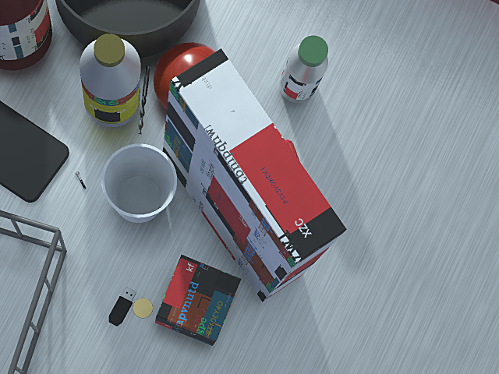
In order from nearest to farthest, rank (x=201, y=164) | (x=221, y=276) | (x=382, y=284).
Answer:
(x=201, y=164)
(x=221, y=276)
(x=382, y=284)

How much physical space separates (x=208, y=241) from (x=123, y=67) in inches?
9.37

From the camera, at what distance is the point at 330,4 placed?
4.937ft

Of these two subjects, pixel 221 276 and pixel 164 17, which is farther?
pixel 164 17

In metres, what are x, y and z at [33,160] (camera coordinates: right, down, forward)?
(-0.234, -0.029, 1.430)

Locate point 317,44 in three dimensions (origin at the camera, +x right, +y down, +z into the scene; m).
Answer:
(0.070, -0.147, 1.352)

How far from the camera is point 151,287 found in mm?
1422

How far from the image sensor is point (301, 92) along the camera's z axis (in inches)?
56.42

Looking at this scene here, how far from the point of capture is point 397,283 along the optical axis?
1.447 m

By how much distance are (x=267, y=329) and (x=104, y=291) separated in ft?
0.590

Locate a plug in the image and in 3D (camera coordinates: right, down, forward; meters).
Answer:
[122, 307], at (-0.136, 0.129, 1.408)

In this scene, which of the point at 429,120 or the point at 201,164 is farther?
the point at 429,120

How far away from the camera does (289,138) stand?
57.83 inches

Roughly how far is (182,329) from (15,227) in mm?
201

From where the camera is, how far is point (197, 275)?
1.351 meters

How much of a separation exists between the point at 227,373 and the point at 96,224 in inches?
8.45

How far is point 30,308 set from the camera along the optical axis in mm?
1277

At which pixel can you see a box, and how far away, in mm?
(245, 177), 1150 mm

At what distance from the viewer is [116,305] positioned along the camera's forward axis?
1.408m
